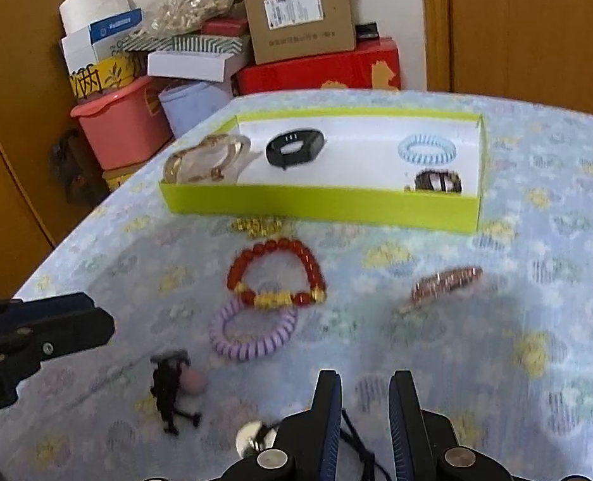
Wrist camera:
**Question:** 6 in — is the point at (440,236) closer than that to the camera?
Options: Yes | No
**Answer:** No

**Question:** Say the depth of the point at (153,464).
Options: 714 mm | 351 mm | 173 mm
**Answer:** 173 mm

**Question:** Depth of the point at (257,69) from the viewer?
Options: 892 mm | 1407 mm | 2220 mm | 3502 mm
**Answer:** 892 mm

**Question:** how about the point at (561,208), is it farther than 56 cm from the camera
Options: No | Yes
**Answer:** No

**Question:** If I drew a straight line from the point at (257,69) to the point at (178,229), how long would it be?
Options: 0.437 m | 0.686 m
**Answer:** 0.686 m

